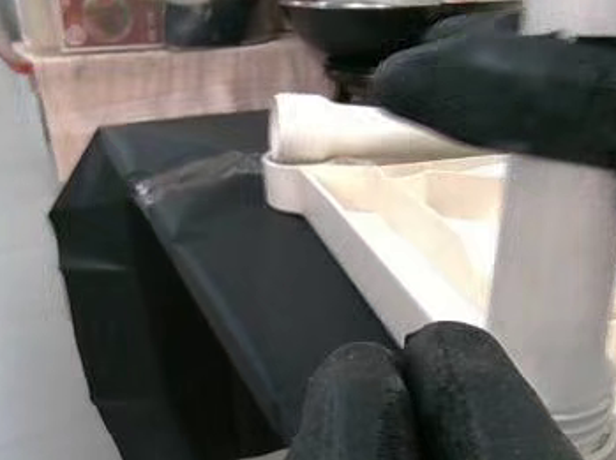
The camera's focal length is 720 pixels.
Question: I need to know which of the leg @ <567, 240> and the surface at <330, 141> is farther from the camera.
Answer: The surface at <330, 141> is further.

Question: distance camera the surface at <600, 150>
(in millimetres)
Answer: It's 175 millimetres away.

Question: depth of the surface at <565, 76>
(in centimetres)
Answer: 17.2 centimetres, roughly.

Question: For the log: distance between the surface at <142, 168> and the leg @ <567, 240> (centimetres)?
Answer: It's about 49.6 centimetres.

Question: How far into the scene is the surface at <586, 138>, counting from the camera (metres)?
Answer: Around 0.175 metres.

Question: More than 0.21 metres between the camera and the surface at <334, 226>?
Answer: yes

